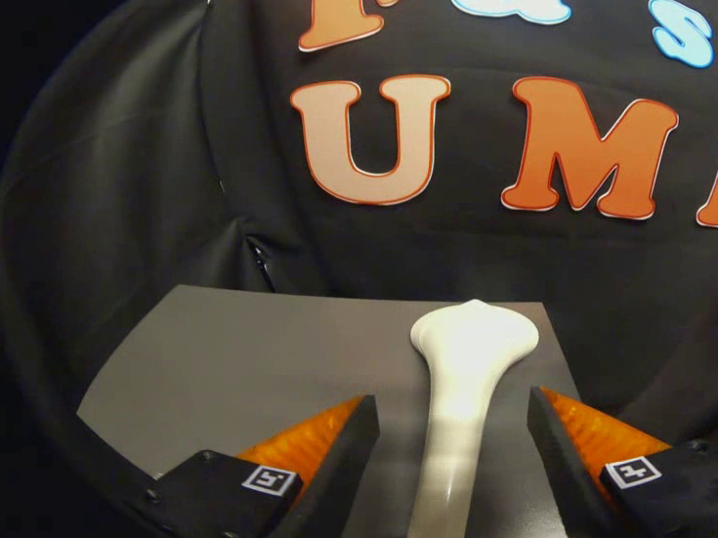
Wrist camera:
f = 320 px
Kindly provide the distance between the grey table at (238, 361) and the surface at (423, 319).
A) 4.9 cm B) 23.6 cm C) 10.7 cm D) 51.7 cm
B) 23.6 cm
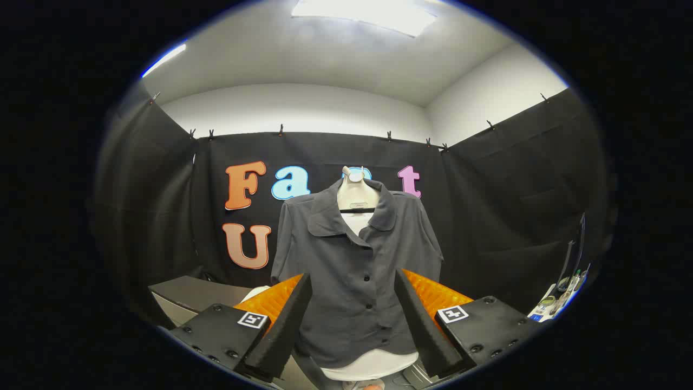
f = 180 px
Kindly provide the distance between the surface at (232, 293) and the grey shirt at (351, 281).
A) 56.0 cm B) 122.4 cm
A) 56.0 cm
